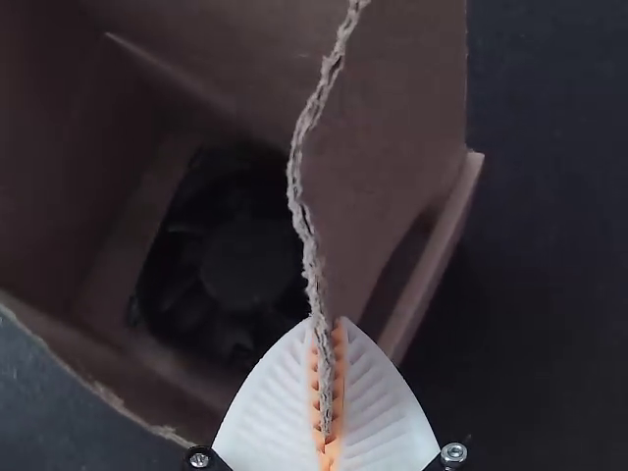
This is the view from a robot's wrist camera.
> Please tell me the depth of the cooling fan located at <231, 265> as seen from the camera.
0.239 m
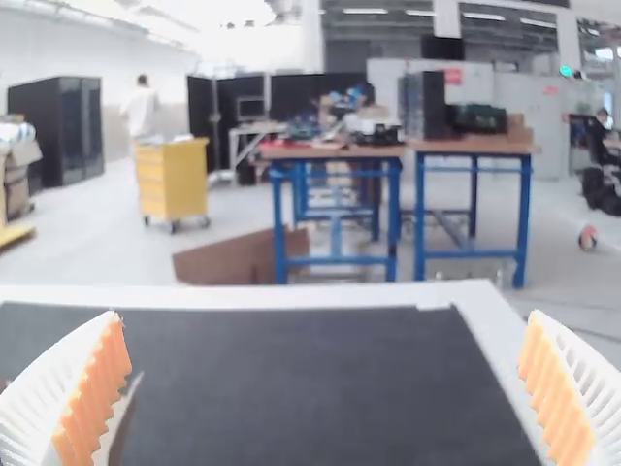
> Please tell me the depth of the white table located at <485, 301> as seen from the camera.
1.039 m
